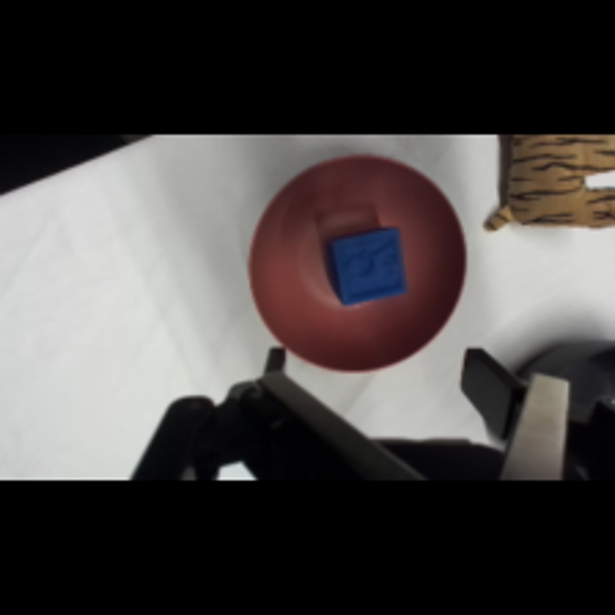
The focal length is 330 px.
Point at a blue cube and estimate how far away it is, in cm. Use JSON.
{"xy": [369, 264], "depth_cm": 27.5}
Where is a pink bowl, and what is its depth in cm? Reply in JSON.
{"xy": [295, 226], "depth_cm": 30.5}
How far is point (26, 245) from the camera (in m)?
0.31
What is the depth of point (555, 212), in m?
0.27
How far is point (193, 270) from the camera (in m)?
0.32
